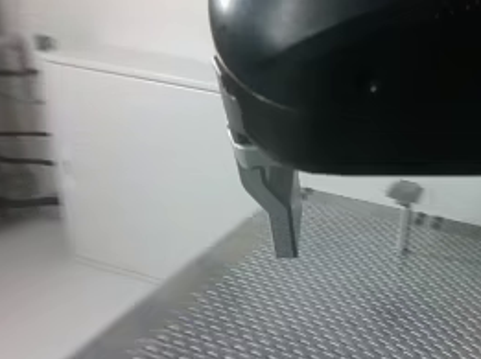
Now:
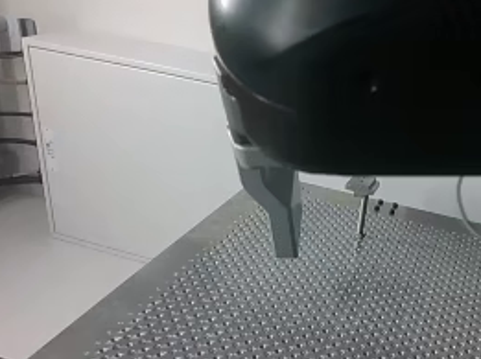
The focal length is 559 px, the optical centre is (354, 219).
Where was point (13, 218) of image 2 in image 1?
[30, 240]
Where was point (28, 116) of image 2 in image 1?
[46, 136]
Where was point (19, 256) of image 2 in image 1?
[34, 280]
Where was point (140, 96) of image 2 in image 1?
[161, 111]
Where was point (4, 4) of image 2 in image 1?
[20, 20]
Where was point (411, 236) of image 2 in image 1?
[460, 252]
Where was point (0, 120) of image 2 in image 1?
[19, 140]
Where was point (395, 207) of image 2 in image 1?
[438, 220]
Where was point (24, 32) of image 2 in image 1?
[41, 48]
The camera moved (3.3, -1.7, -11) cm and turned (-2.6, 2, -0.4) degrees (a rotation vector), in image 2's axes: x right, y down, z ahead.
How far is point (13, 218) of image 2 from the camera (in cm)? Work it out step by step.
Match in image 1: (30, 240)
Lens distortion: small
With the camera's turn undone = (30, 240) rotated by (2.6, -2, 0.4) degrees = (4, 212)
Parallax in x = 4 - 13 = -9 px, too small to triangulate
Depth ≈ 216.3 cm
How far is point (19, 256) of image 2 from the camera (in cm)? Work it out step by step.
Match in image 1: (34, 280)
Lens distortion: small
With the camera's turn undone = (34, 280) rotated by (2.6, -2, 0.4) degrees = (9, 253)
Parallax in x = 9 - 19 = -10 px
Pixels from centre = 9 - 354 = -345 px
Depth = (focal length · move right - pixels from centre · move ahead) / parallax = (559 · 3.3 - (-345) · (-11)) / (-10) = (1844.7 - 3795) / (-10) = -1950.3 / (-10) = 195.0 cm
